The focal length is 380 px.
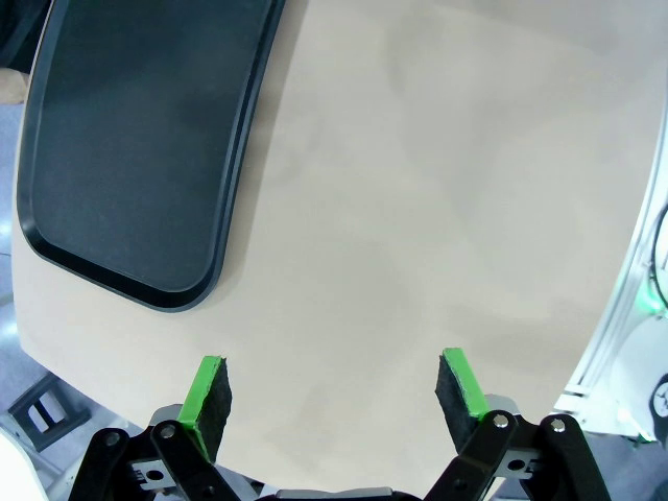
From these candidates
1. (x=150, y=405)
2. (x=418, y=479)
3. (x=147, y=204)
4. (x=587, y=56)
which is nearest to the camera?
(x=587, y=56)

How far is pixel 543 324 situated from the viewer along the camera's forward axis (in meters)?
0.26

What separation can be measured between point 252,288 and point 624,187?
1.004ft

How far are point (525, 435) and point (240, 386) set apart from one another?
0.27 meters

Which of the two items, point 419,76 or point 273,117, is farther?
point 273,117

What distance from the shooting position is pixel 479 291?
10.43 inches

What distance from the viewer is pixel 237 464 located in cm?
34.2

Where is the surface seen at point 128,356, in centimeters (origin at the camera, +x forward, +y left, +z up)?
(33.1, 20.4, -9.9)

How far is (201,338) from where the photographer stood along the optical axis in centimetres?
31.0

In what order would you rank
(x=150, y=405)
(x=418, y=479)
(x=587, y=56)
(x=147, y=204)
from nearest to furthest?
(x=587, y=56), (x=147, y=204), (x=418, y=479), (x=150, y=405)

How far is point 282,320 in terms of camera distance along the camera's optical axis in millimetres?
294

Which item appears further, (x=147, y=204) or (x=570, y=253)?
(x=147, y=204)

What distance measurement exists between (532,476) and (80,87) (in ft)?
1.36

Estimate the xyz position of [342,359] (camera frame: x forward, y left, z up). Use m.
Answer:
(0.294, -0.008, -0.082)

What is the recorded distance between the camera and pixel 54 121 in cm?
28.5

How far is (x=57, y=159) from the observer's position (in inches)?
11.54

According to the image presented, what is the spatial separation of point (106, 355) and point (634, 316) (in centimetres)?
61.8

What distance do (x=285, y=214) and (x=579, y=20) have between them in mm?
278

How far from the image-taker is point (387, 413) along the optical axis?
0.985ft

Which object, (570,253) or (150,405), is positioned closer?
(570,253)

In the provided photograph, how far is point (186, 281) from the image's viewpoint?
0.972 ft

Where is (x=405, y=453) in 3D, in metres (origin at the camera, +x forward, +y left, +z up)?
(0.308, -0.066, -0.179)

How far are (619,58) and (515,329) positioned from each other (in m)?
0.23
